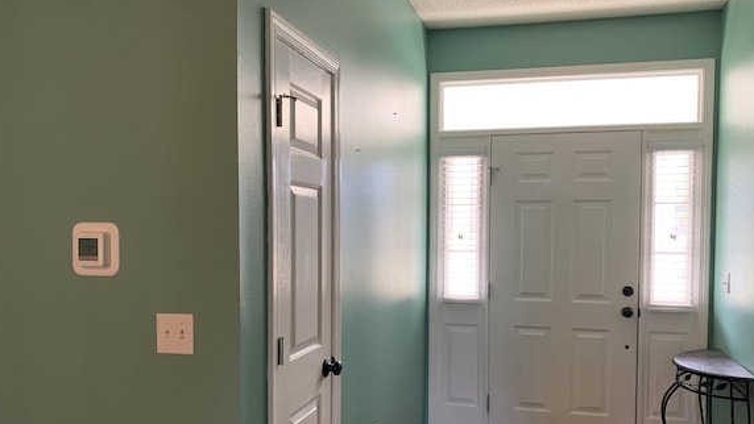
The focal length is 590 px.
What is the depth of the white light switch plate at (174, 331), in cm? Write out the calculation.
Edge pixels: (174, 313), (174, 354)
True size ≈ 11.2 cm
Size in the image = 354 - 313 = 41 px
Depth = focal length × true size / size in the image = 590 × 11.2 / 41 = 161.2 cm
